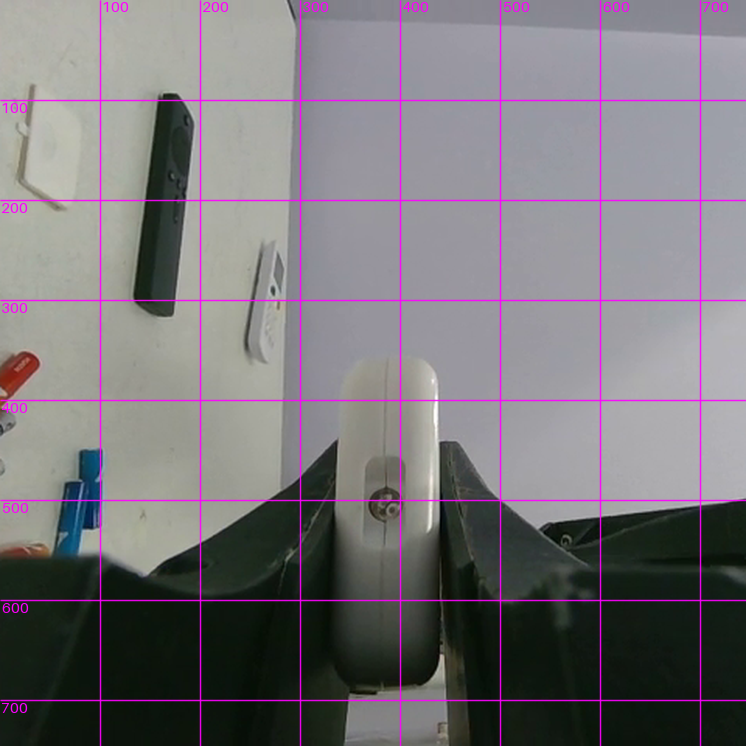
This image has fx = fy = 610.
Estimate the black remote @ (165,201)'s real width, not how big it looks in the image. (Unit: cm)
Just about 2.8 centimeters.
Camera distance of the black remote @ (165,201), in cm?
It's 39.9 centimeters away.
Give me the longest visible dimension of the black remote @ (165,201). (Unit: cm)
It's about 15.5 centimeters long.
